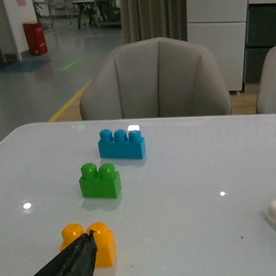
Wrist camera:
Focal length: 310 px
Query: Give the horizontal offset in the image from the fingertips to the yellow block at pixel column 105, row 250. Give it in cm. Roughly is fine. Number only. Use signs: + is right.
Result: -11
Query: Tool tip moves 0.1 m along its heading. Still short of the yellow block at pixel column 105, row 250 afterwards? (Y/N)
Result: Y
